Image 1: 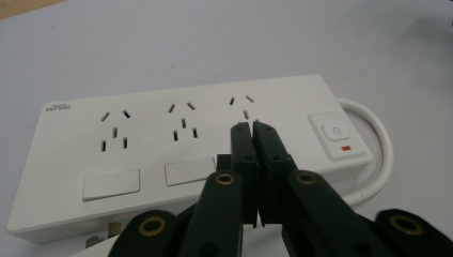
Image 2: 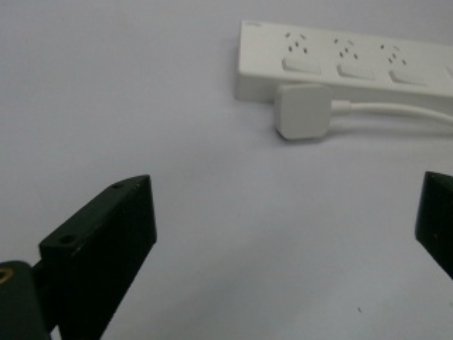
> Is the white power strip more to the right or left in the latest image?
right
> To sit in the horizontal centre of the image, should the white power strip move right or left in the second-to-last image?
right
